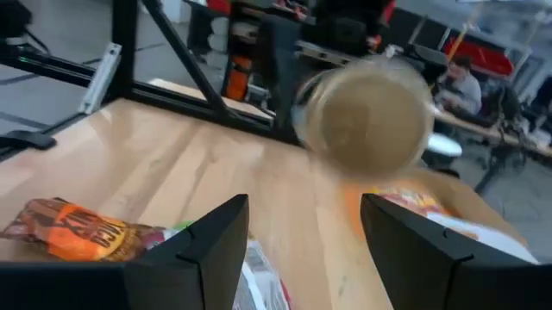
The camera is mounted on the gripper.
Question: For this image, is point (498, 293) less than 0.093 m away from the camera?
1: Yes
2: No
Answer: 1

Question: For this image, is point (301, 205) less than 0.8 m away from the camera?
1: No
2: Yes
Answer: 2

Question: For this image, is point (127, 207) less than 0.5 m away from the camera?
1: No
2: Yes
Answer: 2

Question: For this image, is point (457, 24) less than 10 m away from the camera?
1: No
2: Yes
Answer: 2

Question: For this image, is point (198, 170) less than 0.2 m away from the camera?
1: No
2: Yes
Answer: 1

